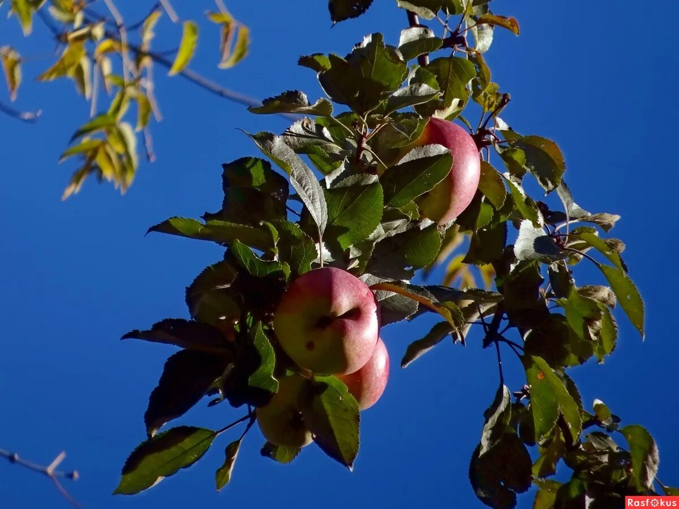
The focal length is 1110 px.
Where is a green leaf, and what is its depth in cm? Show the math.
Location: (216, 232)
Endpoints: (151, 227), (272, 238)
Span in pixels = sqrt((272 - 151)^2 + (238 - 227)^2) = 121 px
Actual span: about 7.8 cm
Distance = focal length * actual span / span in pixels = 1110 * 7.8 / 121 = 71.6 cm
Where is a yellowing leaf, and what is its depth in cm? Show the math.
Location: (185, 47)
Endpoints: (173, 75), (193, 22)
Span in pixels = sqrt((193 - 173)^2 + (75 - 22)^2) = 57 px
Actual span: about 6.5 cm
Distance = focal length * actual span / span in pixels = 1110 * 6.5 / 57 = 126.6 cm
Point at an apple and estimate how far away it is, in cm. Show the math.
Location: (328, 322)
Endpoints: (306, 272), (349, 372)
Span in pixels = sqrt((349 - 306)^2 + (372 - 272)^2) = 109 px
Actual span: about 6.9 cm
Distance = focal length * actual span / span in pixels = 1110 * 6.9 / 109 = 70.3 cm
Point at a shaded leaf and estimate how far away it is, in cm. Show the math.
Location: (163, 457)
Endpoints: (113, 492), (211, 430)
Span in pixels = sqrt((211 - 113)^2 + (492 - 430)^2) = 116 px
Actual span: about 7.8 cm
Distance = focal length * actual span / span in pixels = 1110 * 7.8 / 116 = 74.6 cm
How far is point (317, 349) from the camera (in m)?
0.698
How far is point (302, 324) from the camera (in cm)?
69.2
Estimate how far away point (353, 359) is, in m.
0.712
